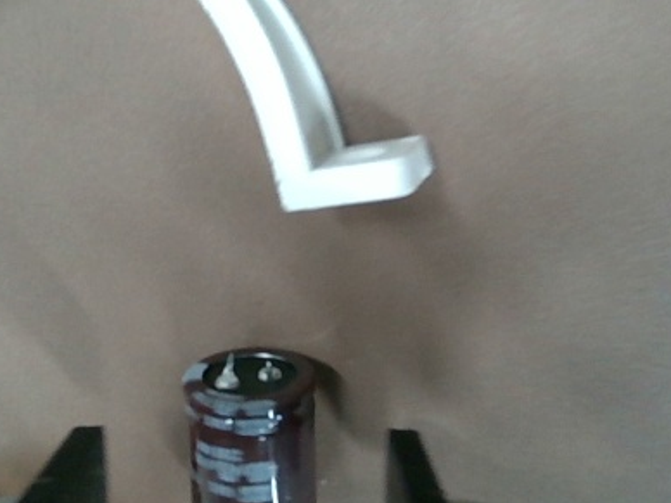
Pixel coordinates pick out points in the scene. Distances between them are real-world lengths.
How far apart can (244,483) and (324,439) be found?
3.0cm

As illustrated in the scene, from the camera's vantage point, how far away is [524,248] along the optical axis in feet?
0.490

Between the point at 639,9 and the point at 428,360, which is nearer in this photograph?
the point at 639,9

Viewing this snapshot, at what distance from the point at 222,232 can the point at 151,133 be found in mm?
29

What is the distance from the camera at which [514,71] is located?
14.0cm

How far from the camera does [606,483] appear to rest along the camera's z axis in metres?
0.162

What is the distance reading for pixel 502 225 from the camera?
0.489ft

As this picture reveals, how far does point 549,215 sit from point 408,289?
3.5 cm

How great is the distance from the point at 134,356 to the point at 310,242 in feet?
0.192

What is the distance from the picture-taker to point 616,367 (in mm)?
153

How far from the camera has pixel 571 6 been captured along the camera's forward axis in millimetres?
134

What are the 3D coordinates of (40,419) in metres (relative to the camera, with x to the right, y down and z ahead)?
(-0.084, 0.048, 0.186)

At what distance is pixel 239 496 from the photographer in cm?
14.7

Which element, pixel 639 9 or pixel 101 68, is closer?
pixel 639 9

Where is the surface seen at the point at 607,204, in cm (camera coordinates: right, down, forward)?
(5.7, -1.0, 14.4)

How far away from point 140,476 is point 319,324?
2.80 inches

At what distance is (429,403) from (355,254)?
0.133 feet

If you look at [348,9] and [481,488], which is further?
[481,488]

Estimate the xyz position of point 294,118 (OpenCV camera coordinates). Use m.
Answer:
(-0.008, -0.025, 0.125)

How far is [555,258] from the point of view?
5.86 inches

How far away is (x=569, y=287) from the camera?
0.150 meters
